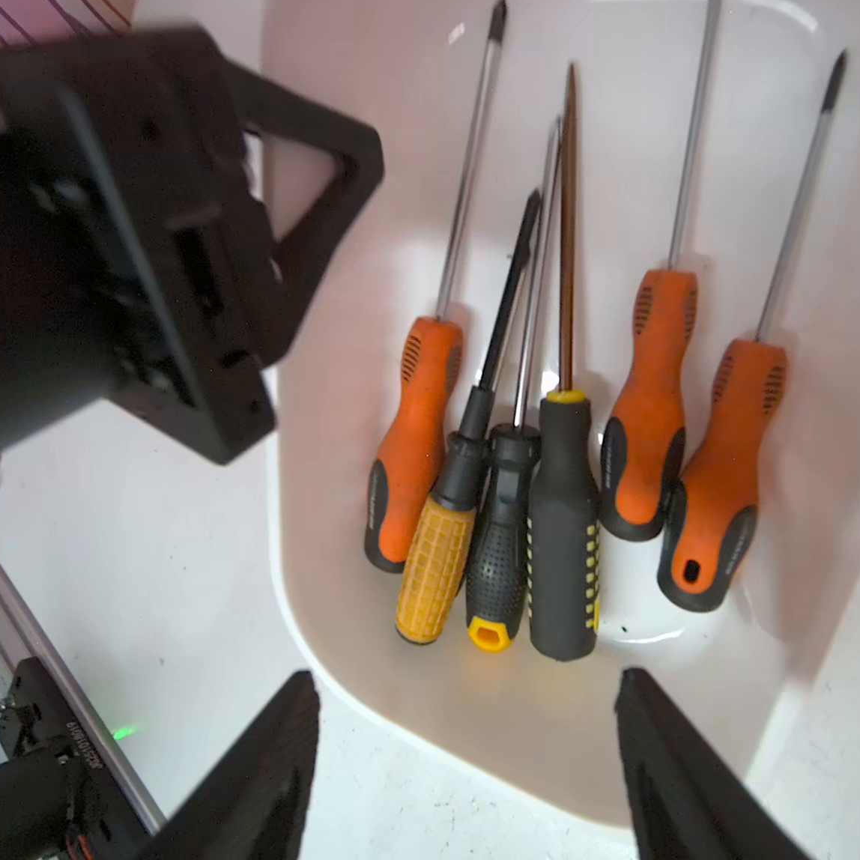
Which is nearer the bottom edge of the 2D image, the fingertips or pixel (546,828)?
pixel (546,828)
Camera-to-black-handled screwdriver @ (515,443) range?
18.7 cm
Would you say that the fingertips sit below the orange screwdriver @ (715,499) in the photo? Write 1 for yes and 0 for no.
1
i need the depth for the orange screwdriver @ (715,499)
15.8 cm
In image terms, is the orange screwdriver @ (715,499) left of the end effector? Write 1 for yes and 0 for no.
0
